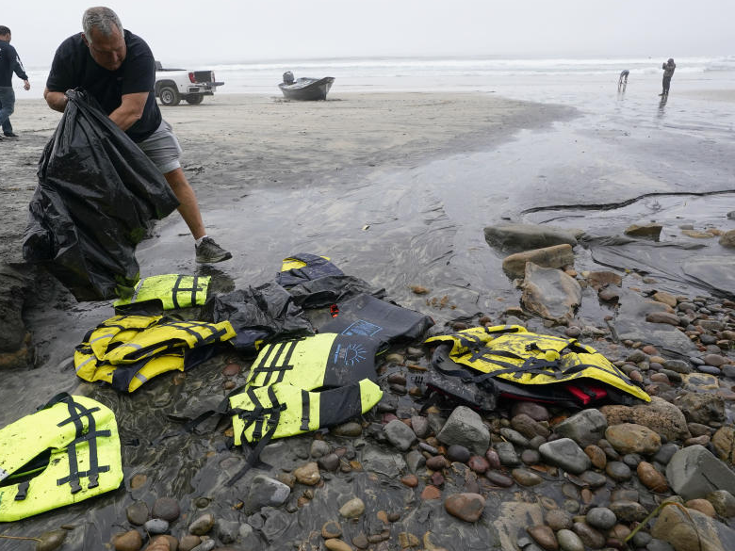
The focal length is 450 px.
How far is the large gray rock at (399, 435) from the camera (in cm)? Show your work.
Edges: (387, 422), (411, 446)
Physical size ≈ 15.1 cm
Apparent size = √((411 − 387)² + (446 − 422)²) = 34 px
Distance from the camera = focal length × physical size / apparent size = 450 × 15.1 / 34 = 199.9 cm
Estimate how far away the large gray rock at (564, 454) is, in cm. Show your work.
Edges: (541, 444), (589, 468)
Physical size ≈ 21.9 cm
Apparent size = √((589 − 541)² + (468 − 444)²) = 54 px
Distance from the camera = focal length × physical size / apparent size = 450 × 21.9 / 54 = 182.5 cm
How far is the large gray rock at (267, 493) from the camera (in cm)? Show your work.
Edges: (247, 493), (290, 493)
Physical size ≈ 16.8 cm
Apparent size = 290 − 247 = 43 px
Distance from the camera = focal length × physical size / apparent size = 450 × 16.8 / 43 = 175.8 cm
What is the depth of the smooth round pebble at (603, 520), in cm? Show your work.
Edges: (585, 518), (617, 518)
Physical size ≈ 11.1 cm
Apparent size = 617 − 585 = 32 px
Distance from the camera = focal length × physical size / apparent size = 450 × 11.1 / 32 = 156.1 cm
